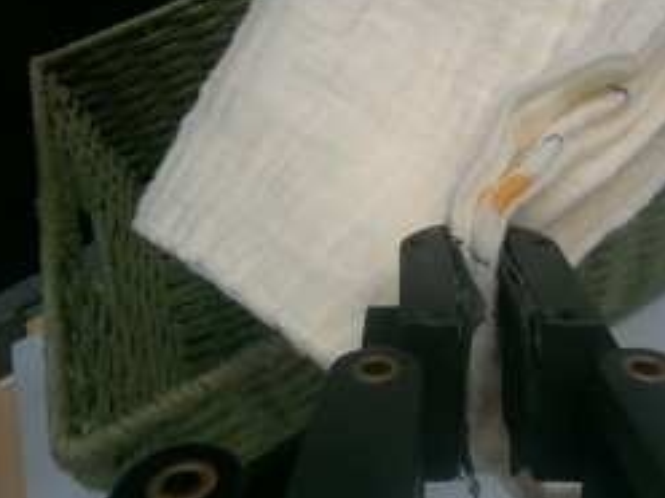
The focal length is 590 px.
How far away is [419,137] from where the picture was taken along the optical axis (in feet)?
0.453

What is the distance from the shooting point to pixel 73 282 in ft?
0.754

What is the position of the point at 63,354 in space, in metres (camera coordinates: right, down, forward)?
(-0.081, 0.032, 0.192)

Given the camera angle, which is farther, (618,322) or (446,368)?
(618,322)

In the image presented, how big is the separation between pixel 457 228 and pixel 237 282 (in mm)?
60

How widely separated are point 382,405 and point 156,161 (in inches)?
14.82

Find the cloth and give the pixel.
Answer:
(392, 92)

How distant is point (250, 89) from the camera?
0.569 feet

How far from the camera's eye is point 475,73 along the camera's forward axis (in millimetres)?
140

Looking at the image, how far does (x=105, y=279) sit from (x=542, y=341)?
24.4 cm

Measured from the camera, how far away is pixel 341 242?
131mm

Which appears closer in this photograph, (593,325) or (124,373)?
(593,325)

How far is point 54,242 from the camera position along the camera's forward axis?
0.758 ft

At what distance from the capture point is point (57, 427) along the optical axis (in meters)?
0.170

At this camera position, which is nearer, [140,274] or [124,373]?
[124,373]

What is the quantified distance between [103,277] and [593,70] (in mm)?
239

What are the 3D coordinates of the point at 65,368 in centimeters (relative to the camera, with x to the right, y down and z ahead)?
(-7.8, 3.6, 18.9)

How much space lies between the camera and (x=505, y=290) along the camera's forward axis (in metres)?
0.087
